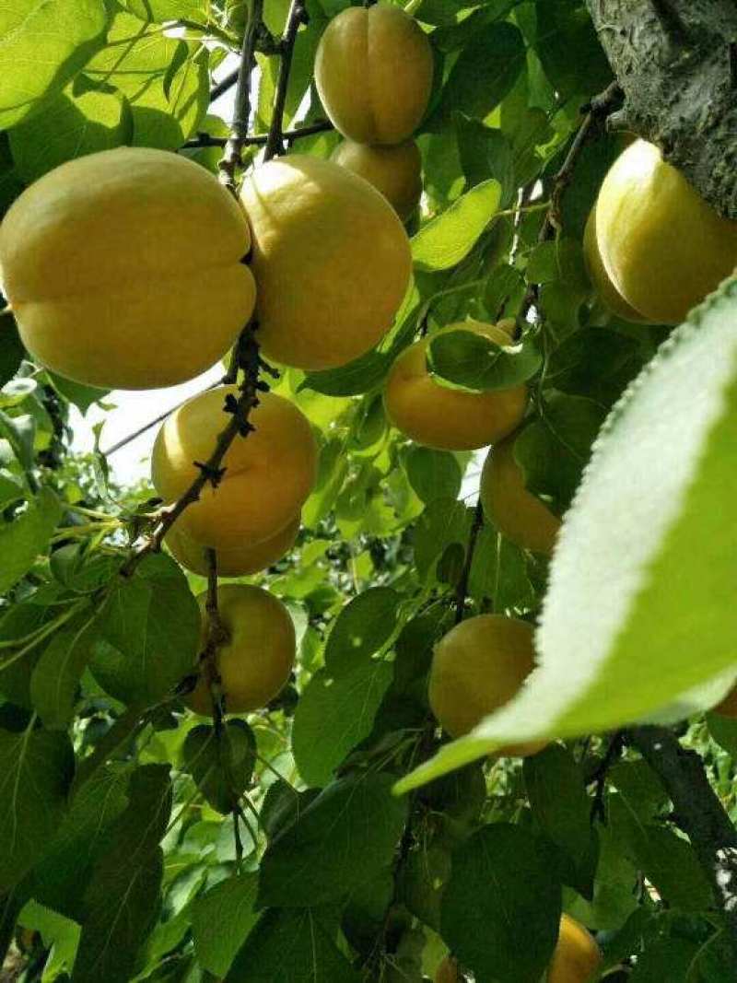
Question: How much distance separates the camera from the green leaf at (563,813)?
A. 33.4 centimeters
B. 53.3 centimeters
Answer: B.

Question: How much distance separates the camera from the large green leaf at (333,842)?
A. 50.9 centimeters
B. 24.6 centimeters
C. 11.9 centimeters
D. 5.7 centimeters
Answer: A.

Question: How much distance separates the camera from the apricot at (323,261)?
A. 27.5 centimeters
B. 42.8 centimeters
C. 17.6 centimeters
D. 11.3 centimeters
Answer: B.

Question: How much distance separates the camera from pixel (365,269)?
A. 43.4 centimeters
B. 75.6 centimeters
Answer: A.

